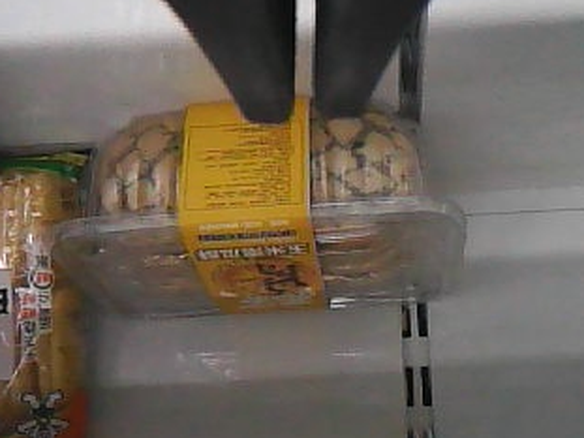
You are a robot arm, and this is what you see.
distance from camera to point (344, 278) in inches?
About 22.9 inches.
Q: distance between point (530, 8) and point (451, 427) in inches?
About 10.7 inches.
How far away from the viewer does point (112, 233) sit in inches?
About 20.3 inches.
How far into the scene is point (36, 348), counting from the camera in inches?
About 23.1 inches.
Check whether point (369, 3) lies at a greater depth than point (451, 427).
No.
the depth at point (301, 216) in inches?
About 19.7 inches.
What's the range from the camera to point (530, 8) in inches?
About 19.3 inches.
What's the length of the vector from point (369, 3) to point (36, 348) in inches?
About 21.1 inches.
